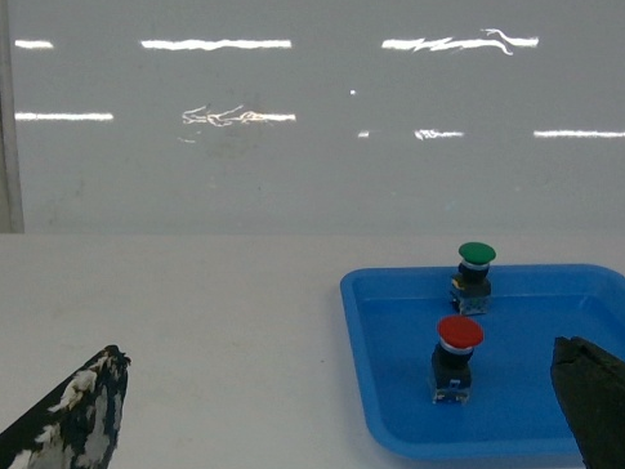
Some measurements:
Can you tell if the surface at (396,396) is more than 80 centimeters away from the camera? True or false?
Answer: False.
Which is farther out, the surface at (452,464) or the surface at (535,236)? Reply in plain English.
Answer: Looks like the surface at (535,236).
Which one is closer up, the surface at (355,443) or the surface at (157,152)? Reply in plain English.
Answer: That would be the surface at (355,443).
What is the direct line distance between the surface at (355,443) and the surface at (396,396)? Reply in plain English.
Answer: Roughly 6.4 centimeters.
